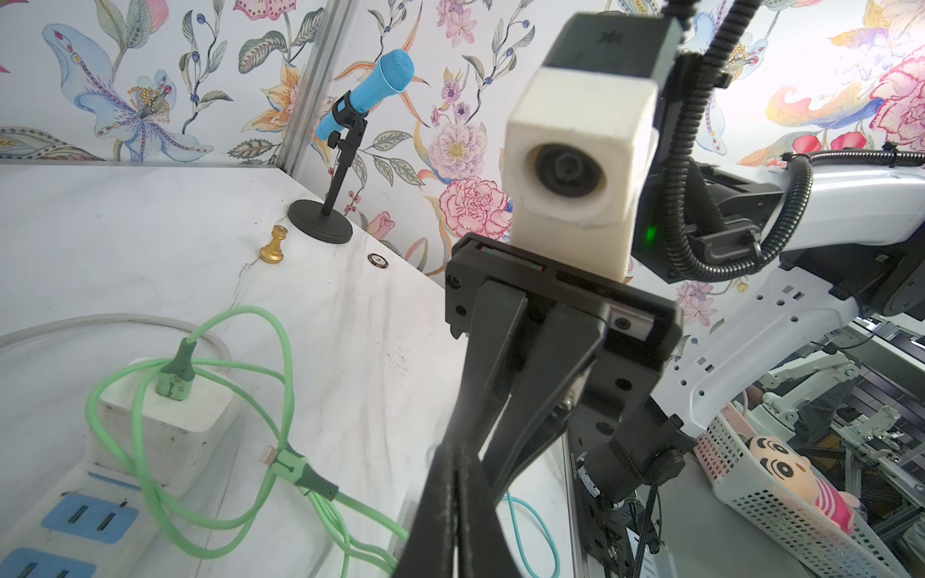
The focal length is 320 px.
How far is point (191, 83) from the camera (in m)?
0.488
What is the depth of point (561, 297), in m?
0.123
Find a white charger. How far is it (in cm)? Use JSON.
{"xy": [165, 425], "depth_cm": 16.6}
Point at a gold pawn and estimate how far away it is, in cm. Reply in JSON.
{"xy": [273, 244], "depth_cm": 43.4}
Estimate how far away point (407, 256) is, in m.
0.761
